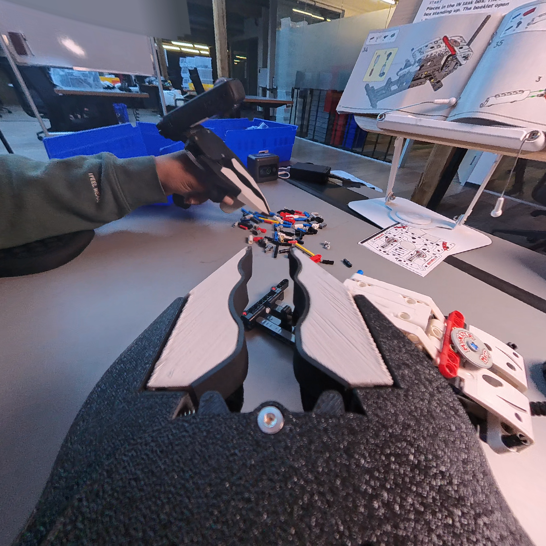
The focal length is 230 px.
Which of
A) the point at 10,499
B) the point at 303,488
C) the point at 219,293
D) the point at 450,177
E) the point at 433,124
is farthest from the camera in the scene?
the point at 450,177

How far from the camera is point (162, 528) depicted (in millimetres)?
38

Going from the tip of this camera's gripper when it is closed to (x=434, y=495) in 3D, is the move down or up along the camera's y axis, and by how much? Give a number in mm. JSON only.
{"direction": "down", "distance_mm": 55}

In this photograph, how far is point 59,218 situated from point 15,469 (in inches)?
11.05

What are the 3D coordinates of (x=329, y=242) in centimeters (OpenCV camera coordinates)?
(9.2, -5.0, 37.5)

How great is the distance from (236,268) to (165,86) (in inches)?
182.09

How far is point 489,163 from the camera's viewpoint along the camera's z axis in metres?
2.778

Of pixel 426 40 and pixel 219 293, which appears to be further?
pixel 426 40

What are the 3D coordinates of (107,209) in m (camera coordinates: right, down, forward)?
(-0.234, -0.090, 0.324)

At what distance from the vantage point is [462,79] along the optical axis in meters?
0.315

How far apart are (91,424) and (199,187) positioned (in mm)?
345

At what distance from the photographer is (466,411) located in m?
0.128

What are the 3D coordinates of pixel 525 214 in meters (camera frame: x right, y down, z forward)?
(2.657, -0.619, 2.414)

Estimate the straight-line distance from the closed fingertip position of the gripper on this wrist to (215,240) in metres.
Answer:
0.231

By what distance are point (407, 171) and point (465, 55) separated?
3885mm

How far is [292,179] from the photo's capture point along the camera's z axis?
0.634 metres

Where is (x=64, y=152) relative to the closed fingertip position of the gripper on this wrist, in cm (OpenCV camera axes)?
(-38.8, -21.1, 27.4)

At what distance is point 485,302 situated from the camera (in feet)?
0.925

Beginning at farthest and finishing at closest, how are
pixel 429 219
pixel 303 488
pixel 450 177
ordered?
pixel 450 177, pixel 429 219, pixel 303 488

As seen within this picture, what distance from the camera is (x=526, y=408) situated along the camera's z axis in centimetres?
11.8

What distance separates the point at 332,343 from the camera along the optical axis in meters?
0.075

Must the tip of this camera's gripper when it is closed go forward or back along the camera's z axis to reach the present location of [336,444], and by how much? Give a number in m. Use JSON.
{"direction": "back", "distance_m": 0.105}

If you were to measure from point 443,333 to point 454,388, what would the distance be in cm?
3.2

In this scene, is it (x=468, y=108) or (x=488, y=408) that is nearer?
(x=488, y=408)

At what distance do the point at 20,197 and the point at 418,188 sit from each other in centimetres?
282.4

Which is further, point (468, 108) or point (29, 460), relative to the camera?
point (468, 108)

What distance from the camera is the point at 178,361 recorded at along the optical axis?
6.8 cm
